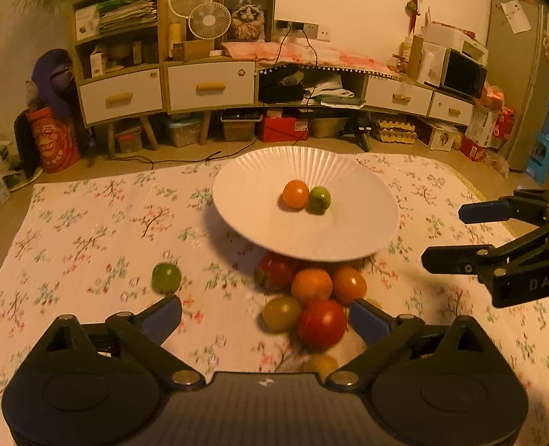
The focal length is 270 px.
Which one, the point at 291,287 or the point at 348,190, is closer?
the point at 291,287

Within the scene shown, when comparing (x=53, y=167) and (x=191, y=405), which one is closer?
(x=191, y=405)

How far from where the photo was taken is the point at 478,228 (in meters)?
0.329

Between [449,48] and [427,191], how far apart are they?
132.3cm

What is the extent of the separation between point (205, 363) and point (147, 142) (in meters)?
1.186

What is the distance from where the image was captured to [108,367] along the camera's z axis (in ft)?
0.174

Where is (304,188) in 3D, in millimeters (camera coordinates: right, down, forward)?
(35, -41, 315)

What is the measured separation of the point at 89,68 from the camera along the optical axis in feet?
2.593

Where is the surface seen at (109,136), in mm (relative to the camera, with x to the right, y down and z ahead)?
(-738, -404, 1006)

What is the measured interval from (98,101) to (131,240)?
3.207ft

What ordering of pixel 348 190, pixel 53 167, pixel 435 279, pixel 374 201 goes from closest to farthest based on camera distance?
1. pixel 435 279
2. pixel 374 201
3. pixel 348 190
4. pixel 53 167

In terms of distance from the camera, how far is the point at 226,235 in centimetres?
28.6

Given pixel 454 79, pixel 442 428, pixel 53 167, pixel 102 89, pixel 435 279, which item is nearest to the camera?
pixel 442 428

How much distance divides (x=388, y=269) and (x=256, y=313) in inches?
5.75

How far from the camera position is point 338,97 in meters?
1.134

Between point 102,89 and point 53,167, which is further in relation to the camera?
point 53,167

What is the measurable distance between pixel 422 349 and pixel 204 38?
1.270 metres

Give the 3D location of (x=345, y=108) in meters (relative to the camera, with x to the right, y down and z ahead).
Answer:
(0.352, -0.569, 1.221)

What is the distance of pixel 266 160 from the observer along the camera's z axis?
1.154 ft

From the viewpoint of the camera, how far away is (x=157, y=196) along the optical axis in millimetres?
327

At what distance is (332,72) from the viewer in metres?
1.133

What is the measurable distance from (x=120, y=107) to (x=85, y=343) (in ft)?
3.804

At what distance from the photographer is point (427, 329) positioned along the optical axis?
0.270ft
